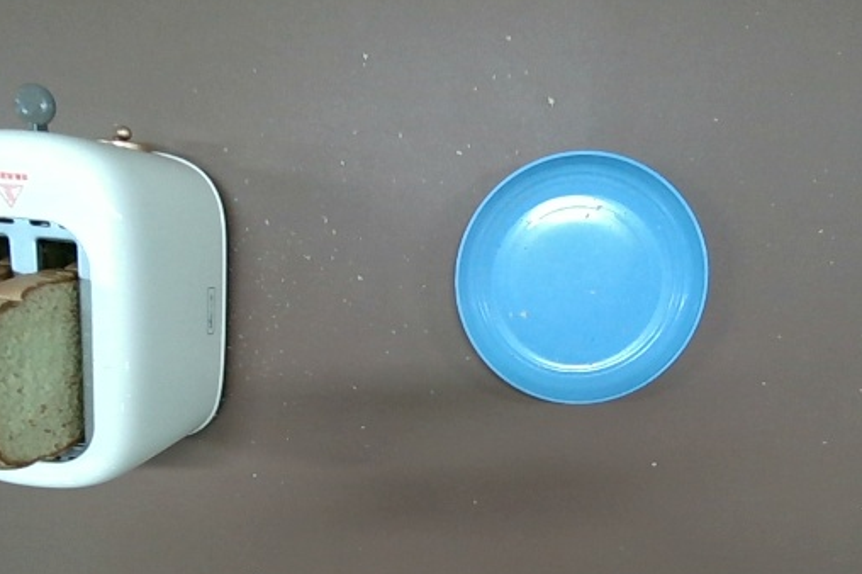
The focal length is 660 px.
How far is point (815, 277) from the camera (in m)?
0.537
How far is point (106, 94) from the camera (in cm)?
52.1
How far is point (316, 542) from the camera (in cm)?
60.2
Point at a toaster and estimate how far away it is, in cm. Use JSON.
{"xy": [39, 197], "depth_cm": 38.1}
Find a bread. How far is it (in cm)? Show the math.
Position in the image: (12, 350)
Edges: (7, 281), (16, 466)
Size in the image = √((16 - 7)² + (466 - 281)²) = 185 px
Physical size ≈ 10.3 cm
Depth = focal length × physical size / size in the image = 660 × 10.3 / 185 = 36.7 cm
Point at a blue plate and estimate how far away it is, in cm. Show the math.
Position in the image: (582, 264)
Edges: (581, 151), (581, 403)
Size in the image = 403 - 151 = 252 px
Physical size ≈ 19.8 cm
Depth = focal length × physical size / size in the image = 660 × 19.8 / 252 = 51.9 cm
